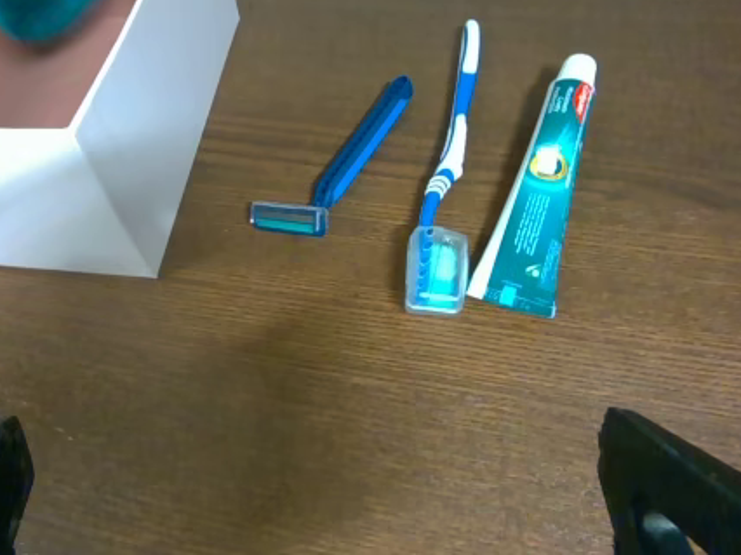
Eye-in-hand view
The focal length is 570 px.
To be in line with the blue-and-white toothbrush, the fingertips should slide 0.054 m right.
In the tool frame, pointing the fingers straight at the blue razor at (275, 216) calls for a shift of 0.012 m left and 0.028 m down.
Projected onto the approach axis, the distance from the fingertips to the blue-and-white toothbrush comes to 0.135 m.
